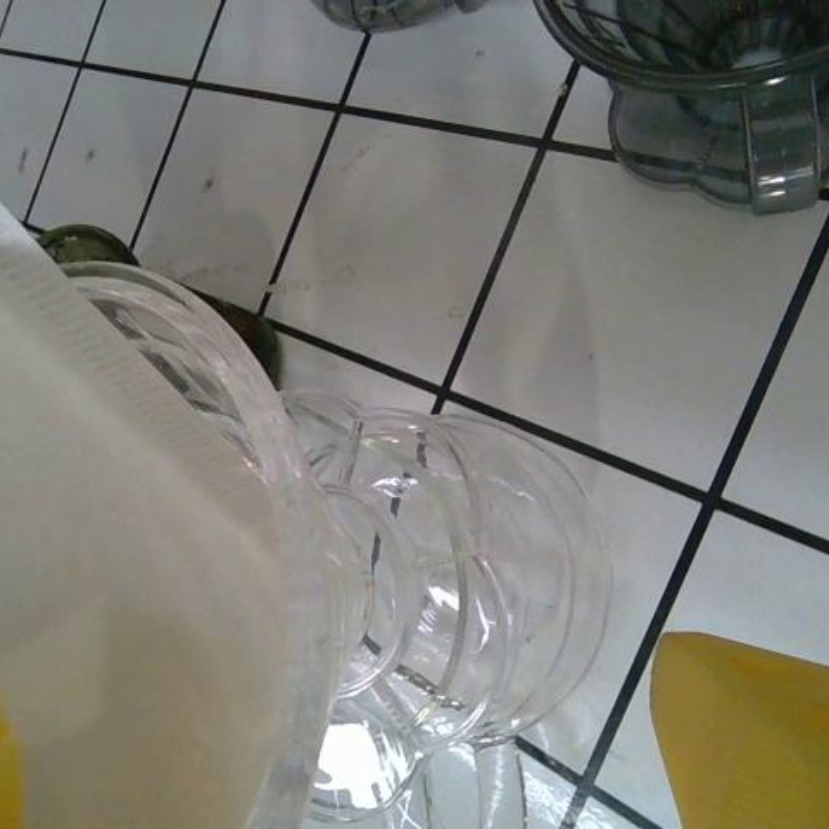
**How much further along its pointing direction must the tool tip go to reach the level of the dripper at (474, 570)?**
125 millimetres

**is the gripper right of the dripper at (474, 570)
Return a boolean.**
False

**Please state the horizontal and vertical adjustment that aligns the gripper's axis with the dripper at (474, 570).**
29 millimetres to the right, then 83 millimetres down

